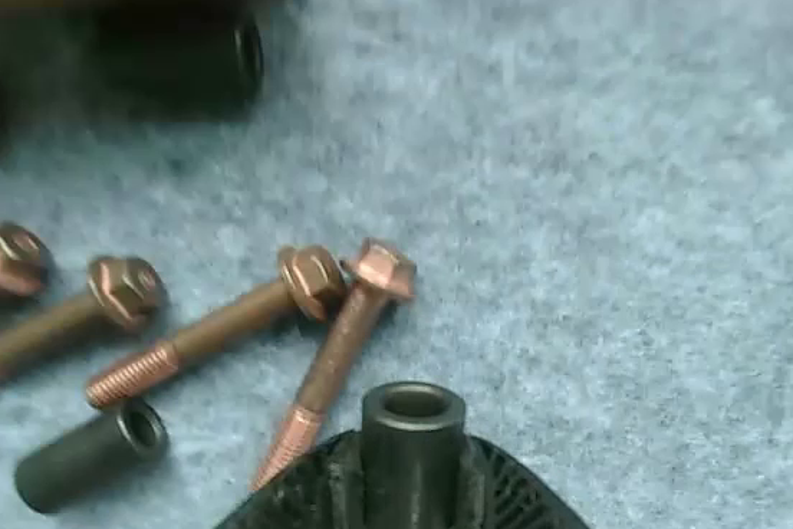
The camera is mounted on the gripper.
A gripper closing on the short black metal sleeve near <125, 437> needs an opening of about 1.5 cm.
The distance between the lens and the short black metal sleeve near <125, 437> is 16.1 cm.
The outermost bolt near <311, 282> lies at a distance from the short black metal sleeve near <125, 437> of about 6.0 cm.
